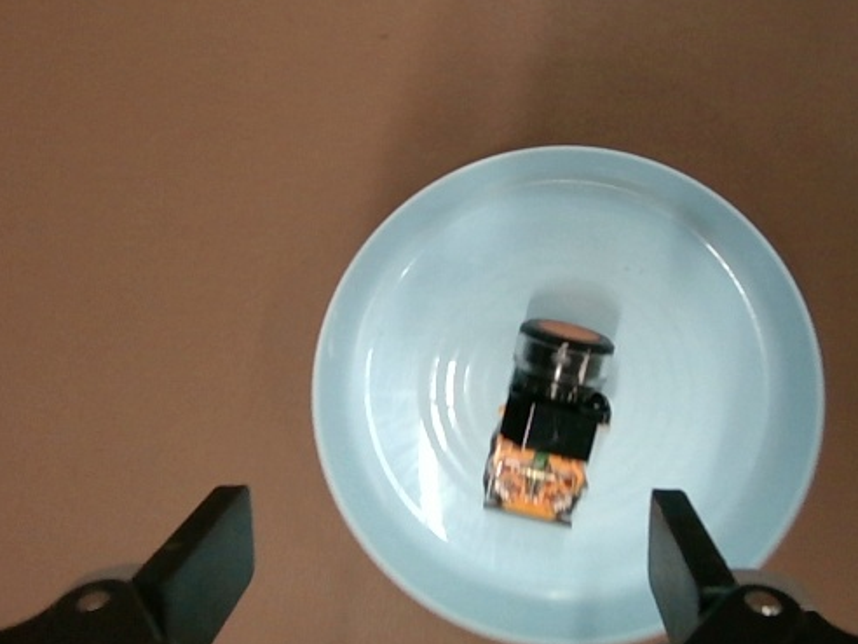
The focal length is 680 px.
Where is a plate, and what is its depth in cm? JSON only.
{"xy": [606, 241], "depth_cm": 25.6}
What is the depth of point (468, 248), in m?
0.258
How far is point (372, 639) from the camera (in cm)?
27.5
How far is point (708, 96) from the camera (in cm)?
25.8
